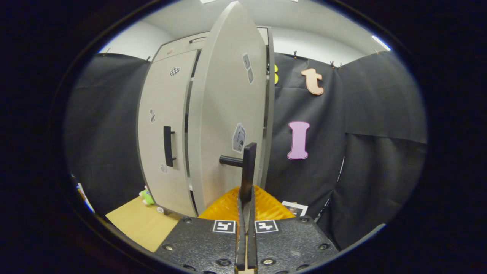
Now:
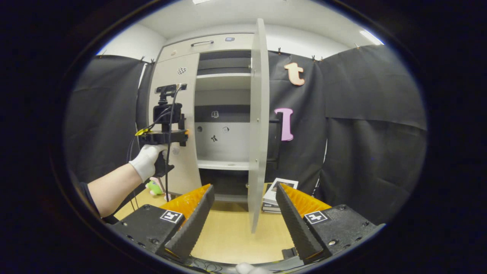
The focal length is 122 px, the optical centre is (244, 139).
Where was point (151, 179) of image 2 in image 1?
[145, 187]
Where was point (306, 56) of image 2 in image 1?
[324, 62]
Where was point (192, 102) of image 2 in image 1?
[183, 108]
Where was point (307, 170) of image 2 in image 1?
[318, 190]
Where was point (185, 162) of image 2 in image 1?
[174, 182]
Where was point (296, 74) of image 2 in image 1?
[315, 82]
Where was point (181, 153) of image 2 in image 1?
[169, 171]
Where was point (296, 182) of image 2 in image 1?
[305, 207]
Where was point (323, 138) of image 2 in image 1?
[340, 157]
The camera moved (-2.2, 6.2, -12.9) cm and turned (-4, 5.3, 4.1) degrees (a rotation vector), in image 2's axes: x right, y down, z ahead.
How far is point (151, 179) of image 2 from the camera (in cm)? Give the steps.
Same point in image 1: (145, 187)
Lens distortion: too large to triangulate
Estimated depth ≈ 67.0 cm
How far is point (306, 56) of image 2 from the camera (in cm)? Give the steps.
Same point in image 1: (324, 62)
Lens distortion: too large to triangulate
Estimated depth ≈ 85.1 cm
